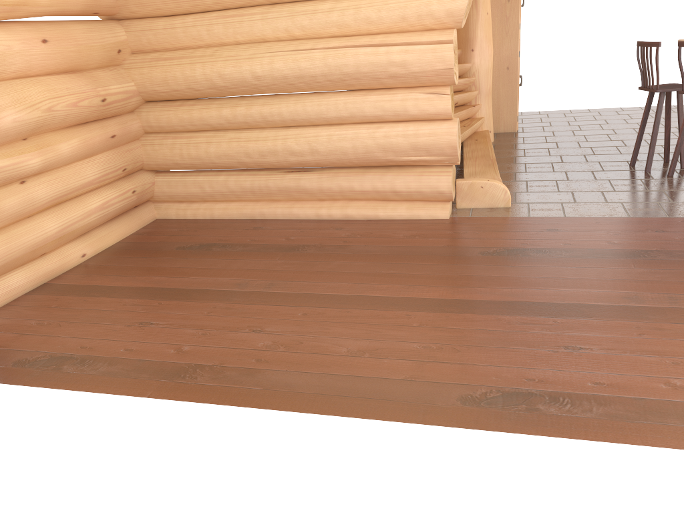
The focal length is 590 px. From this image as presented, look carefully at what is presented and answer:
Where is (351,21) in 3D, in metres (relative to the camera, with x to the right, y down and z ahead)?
(0.08, -2.04, 5.14)

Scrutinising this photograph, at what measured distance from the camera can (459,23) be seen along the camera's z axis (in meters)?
4.94

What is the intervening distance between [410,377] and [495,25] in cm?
700

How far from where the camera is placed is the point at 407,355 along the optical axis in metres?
3.28

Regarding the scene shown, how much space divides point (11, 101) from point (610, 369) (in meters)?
4.37

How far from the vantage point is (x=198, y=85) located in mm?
5547

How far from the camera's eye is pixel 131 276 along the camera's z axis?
187 inches

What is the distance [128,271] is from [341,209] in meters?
2.01

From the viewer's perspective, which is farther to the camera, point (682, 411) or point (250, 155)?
point (250, 155)

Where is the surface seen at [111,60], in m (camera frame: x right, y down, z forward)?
(-2.17, -1.85, 5.58)

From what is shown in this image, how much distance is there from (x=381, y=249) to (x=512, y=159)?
3290 mm

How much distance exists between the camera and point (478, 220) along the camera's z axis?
17.5 ft

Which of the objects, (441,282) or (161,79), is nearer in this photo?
(441,282)

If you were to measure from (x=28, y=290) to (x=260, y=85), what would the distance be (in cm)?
262

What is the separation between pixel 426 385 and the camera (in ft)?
9.86

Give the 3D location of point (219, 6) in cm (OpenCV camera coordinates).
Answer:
(-113, -230, 545)

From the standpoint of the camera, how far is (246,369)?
329cm

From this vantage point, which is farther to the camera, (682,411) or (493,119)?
(493,119)

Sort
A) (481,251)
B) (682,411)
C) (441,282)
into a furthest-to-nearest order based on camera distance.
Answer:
(481,251)
(441,282)
(682,411)

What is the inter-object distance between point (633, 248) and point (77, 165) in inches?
181

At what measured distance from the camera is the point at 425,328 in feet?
11.6

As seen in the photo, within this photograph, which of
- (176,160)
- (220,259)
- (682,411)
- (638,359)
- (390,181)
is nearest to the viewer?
(682,411)

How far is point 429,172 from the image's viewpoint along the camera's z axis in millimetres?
5414
